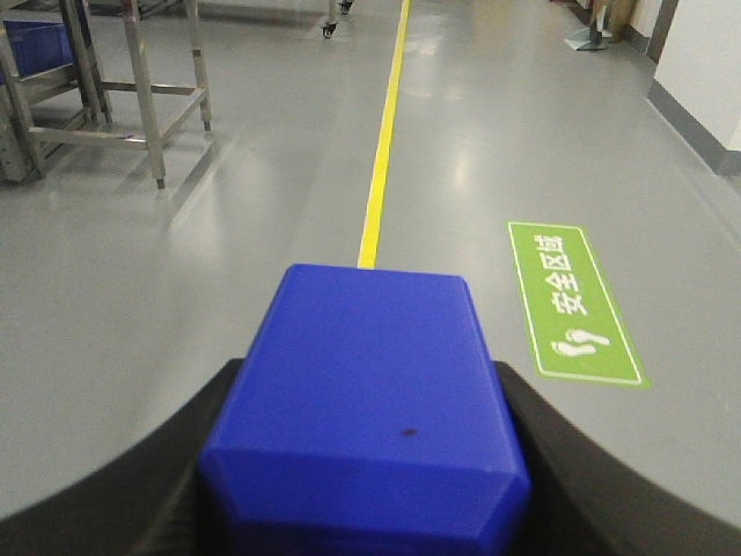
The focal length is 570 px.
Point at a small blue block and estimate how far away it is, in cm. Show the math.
Location: (364, 440)
Edge pixels: (222, 410), (507, 410)
Apparent size = 507 - 222 = 285 px
Real size: about 4.6 cm
Depth = focal length * real size / apparent size = 570 * 4.6 / 285 = 9.2 cm
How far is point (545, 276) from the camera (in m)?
1.848
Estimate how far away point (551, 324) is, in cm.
165.4
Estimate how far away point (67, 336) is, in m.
1.521
